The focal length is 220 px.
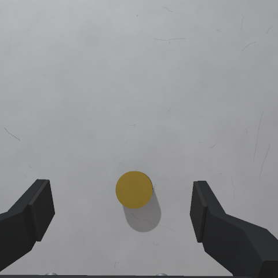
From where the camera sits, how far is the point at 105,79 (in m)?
0.266

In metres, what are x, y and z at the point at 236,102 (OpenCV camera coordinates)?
(0.109, -0.041, 0.250)

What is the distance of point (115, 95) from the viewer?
0.262 metres

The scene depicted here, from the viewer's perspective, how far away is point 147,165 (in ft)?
0.811

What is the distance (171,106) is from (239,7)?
0.148 m

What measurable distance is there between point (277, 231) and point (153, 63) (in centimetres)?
22.6

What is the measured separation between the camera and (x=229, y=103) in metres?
0.251

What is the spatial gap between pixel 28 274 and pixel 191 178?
0.200 meters

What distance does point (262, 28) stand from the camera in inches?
10.29

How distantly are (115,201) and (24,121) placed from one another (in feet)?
0.466

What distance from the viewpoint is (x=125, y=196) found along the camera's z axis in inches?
8.81

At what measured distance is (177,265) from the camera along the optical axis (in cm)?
23.0

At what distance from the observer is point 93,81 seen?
0.267 m

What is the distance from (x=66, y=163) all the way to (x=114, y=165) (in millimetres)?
55

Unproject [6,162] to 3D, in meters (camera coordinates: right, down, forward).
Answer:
(-0.151, 0.027, 0.260)

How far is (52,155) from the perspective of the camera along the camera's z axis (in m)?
0.257

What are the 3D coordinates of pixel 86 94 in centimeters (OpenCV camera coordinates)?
(-6.2, -5.3, 26.5)

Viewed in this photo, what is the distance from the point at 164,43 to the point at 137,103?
0.081 metres
